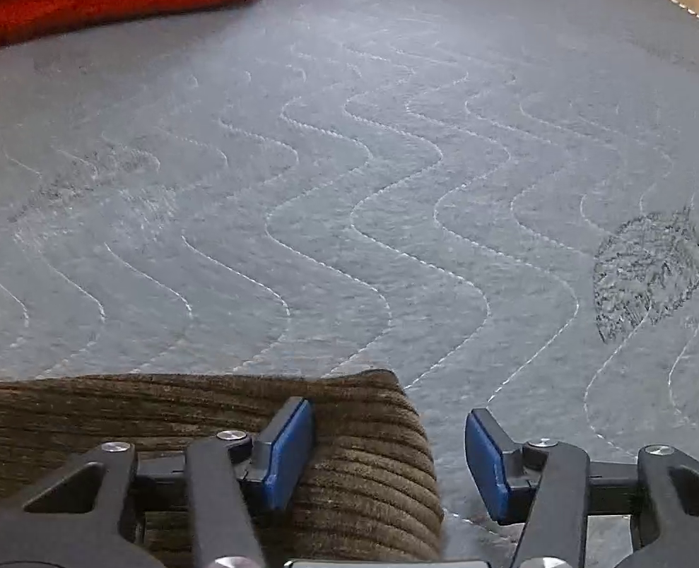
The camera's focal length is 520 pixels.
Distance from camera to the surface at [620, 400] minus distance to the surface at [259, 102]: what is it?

Looks like -0.193 metres.

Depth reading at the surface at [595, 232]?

The camera is 0.279 metres from the surface at [595, 232].

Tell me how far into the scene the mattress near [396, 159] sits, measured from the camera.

The depth is 0.329 metres.

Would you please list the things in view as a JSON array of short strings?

["grey quilted surface with wavy stitching", "brown ribbed fabric item", "red item at the top left edge", "black gripper with blue finger pads"]

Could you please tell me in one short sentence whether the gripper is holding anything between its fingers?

No, there is nothing gripped between the two fingers.

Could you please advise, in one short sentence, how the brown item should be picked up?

Pinch an edge or fold of the ribbed fabric gently and lift it slowly.

